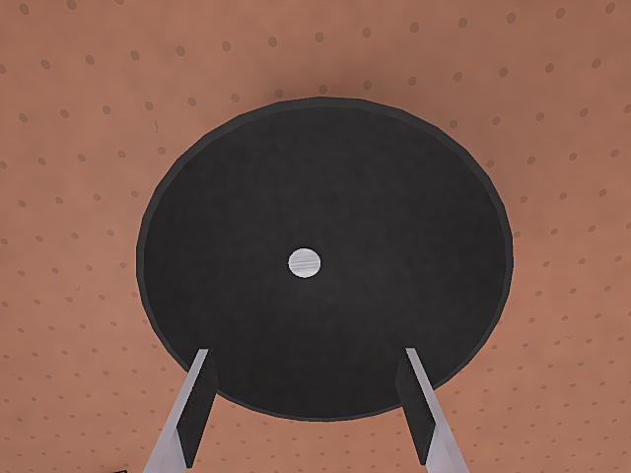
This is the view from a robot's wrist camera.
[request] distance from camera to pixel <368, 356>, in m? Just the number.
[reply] 0.174
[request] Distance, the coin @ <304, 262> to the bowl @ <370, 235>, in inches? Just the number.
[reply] 1.6
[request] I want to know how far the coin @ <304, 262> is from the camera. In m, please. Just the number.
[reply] 0.171
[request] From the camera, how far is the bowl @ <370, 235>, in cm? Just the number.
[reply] 16.6
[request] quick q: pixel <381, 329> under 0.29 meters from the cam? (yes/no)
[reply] yes
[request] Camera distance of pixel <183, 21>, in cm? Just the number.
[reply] 13.0
